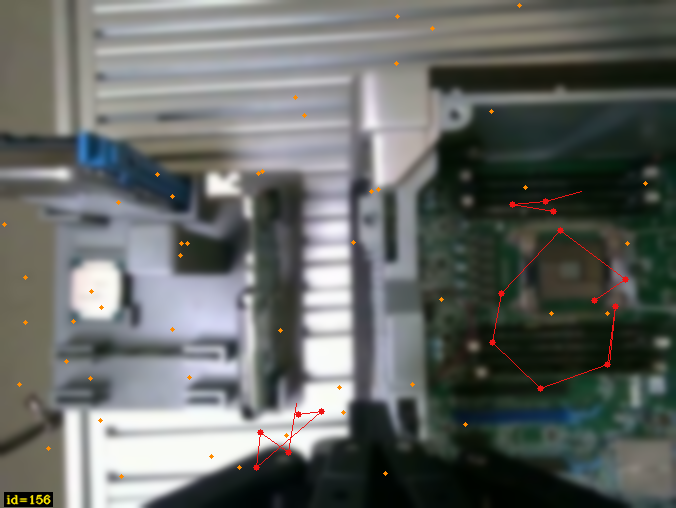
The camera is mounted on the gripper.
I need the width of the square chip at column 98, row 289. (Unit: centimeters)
4.5 cm
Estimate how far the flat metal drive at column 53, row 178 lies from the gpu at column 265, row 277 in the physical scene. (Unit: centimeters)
13.9 cm
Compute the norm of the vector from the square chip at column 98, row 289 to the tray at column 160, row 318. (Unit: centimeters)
5.5 cm
